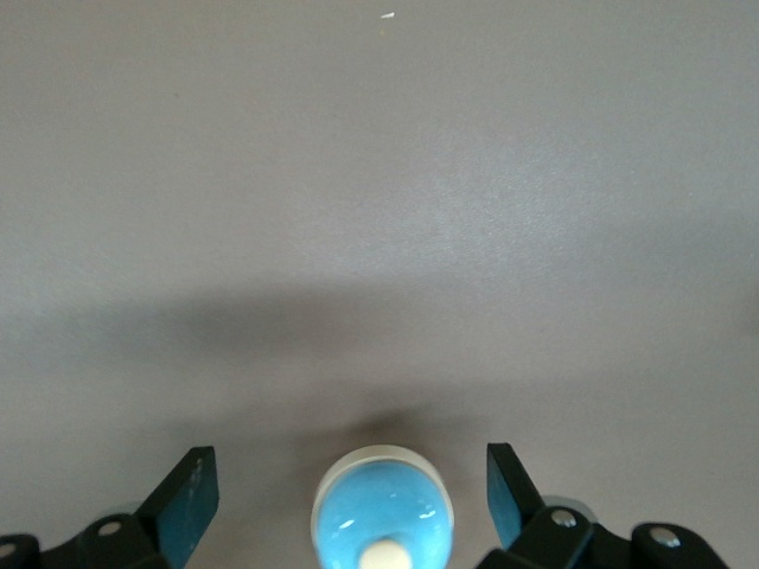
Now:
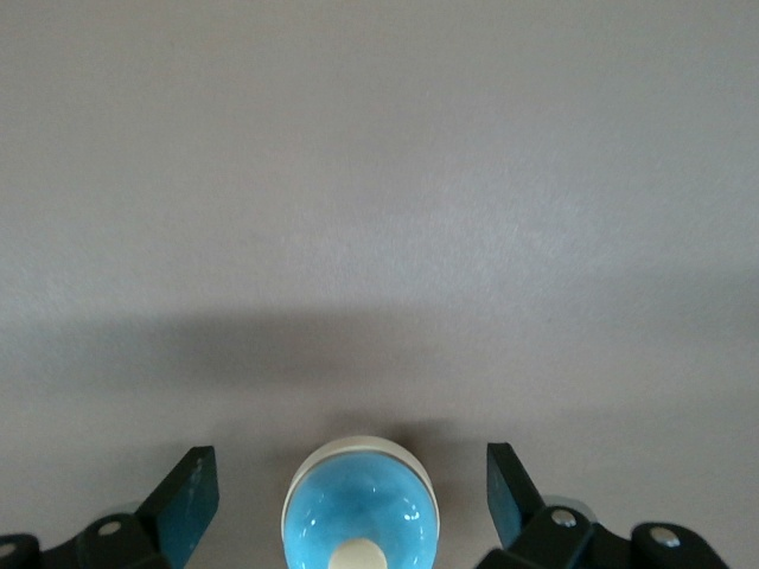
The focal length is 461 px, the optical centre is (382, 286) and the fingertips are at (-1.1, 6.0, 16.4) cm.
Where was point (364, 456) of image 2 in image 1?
[382, 466]
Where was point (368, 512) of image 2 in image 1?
[390, 516]
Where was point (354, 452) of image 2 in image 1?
[372, 462]
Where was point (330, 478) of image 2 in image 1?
[353, 487]
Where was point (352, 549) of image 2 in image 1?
[379, 549]
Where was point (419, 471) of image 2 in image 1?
[430, 472]
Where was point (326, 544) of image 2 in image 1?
[355, 546]
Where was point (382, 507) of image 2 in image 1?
[401, 510]
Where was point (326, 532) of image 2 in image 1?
[354, 536]
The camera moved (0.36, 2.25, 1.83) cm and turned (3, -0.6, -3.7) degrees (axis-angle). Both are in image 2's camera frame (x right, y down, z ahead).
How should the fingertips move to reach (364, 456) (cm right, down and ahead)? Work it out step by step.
In image 1: (382, 466)
Lens distortion: small
Without the rotation = (382, 466) rotated by (-3, 0.6, 3.7) degrees = (374, 494)
Disparity in y = 494 − 456 = 38 px
Pixels from centre = 494 − 286 = 208 px
Depth = (focal length × move down − pixels from centre × move ahead) / disparity = (461 × 2.25 − 208 × 1.83) / 38 = (1037.25 − 380.64) / 38 = 656.61 / 38 = 17.3 cm
Right of the camera = (x − centre x) × depth / focal length = (364 − 382) × 17.3 / 461 = -0.7 cm
Down from the camera = (y − centre y) × depth / focal length = (456 − 286) × 17.3 / 461 = 6.4 cm
Offset = (right, down, depth) − fingertips = (-0.7, 6.4, 17.3) − (-1.1, 6.0, 16.4) = (0.4, 0.4, 0.9) cm
Would closing now pinch that exact spot? maybe
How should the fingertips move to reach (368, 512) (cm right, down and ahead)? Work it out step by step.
In image 1: (390, 516)
Lens distortion: small
Without the rotation = (390, 516) rotated by (-3, 0.6, 3.7) degrees = (379, 547)
Disparity in y = 547 − 512 = 35 px
Pixels from centre = 547 − 286 = 261 px
Depth = (focal length × move down − pixels from centre × move ahead) / disparity = (461 × 2.25 − 261 × 1.83) / 35 = (1037.25 − 477.63) / 35 = 559.62 / 35 = 16.0 cm
Right of the camera = (x − centre x) × depth / focal length = (368 − 382) × 16.0 / 461 = -0.5 cm
Down from the camera = (y − centre y) × depth / focal length = (512 − 286) × 16.0 / 461 = 7.8 cm
Offset = (right, down, depth) − fingertips = (-0.5, 7.8, 16.0) − (-1.1, 6.0, 16.4) = (0.6, 1.8, -0.4) cm
Would closing now pinch that exact spot? no
